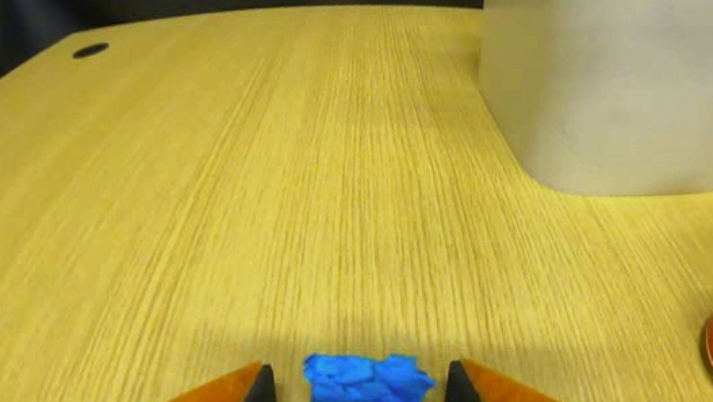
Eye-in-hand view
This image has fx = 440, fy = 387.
Query: I'm wondering how far the wooden desktop at (154, 215) is from the surface at (72, 310).
Result: about 0.078 m
Query: what is distance of the surface at (667, 303) to the camera
Result: about 0.168 m
Query: Tell me how far into the scene the surface at (708, 198) sits, measured from the camera.
Result: about 0.230 m
Query: How far is the surface at (708, 198) from the surface at (690, 65)?
Result: about 0.124 m
Query: The wooden desktop at (154, 215): less than 0.3 m from camera?
Result: yes
